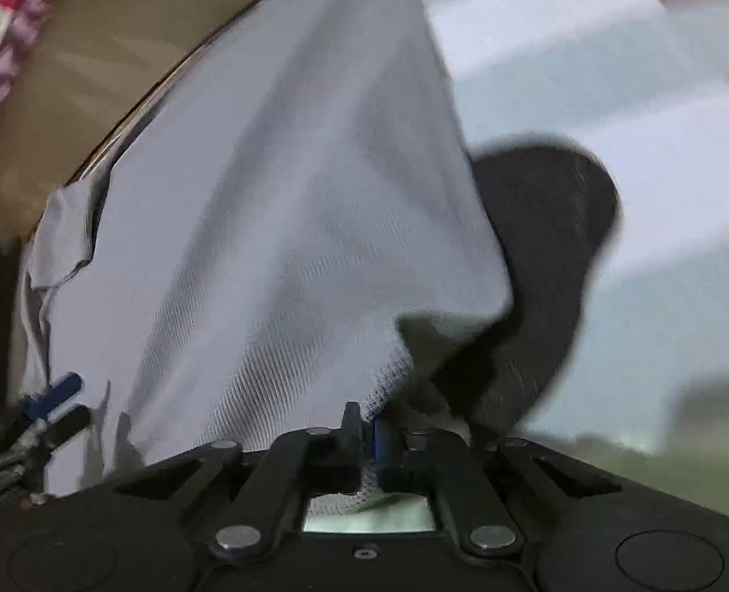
The distance from the camera to the spot at pixel (67, 48) exceeds that to the spot at pixel (648, 203) by 216 millimetres.
The vector from the spot at pixel (597, 412) to the spot at pixel (636, 571) has a length of 104 millimetres.
From where the picture was taken, the spot at pixel (684, 54) is about 138 millimetres away.
The distance from the camera to the spot at pixel (688, 54) exceeds that to the spot at pixel (636, 571) by 96 millimetres.
